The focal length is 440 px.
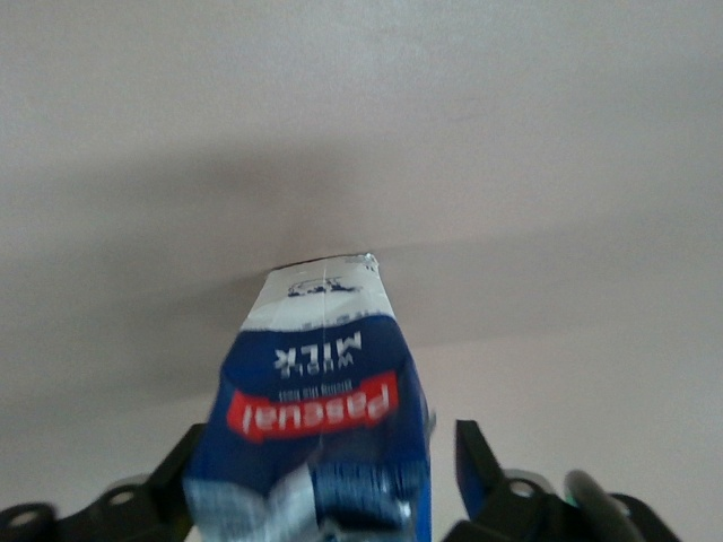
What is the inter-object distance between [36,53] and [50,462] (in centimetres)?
28.3

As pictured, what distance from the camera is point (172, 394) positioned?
31.5cm

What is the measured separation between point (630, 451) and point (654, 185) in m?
0.243

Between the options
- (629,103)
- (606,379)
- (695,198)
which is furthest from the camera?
(606,379)

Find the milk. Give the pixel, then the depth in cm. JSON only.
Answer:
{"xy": [322, 407], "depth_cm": 14.6}

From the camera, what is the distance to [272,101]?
0.820 feet

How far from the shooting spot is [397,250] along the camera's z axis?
0.959ft

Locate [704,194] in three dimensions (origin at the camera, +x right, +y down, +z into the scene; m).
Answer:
(0.237, -0.054, 0.302)

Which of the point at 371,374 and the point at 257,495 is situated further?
the point at 371,374

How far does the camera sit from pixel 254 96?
0.248 m

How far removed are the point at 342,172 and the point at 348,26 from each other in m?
0.080

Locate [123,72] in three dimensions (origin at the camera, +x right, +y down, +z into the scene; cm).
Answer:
(-13.1, -10.9, 23.6)

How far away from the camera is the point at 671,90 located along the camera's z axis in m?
0.272

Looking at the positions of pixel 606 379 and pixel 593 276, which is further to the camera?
pixel 606 379

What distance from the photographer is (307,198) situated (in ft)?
0.896

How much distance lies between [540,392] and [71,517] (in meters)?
0.328

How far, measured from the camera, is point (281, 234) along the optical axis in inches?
11.01

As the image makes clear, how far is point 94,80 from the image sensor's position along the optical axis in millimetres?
236
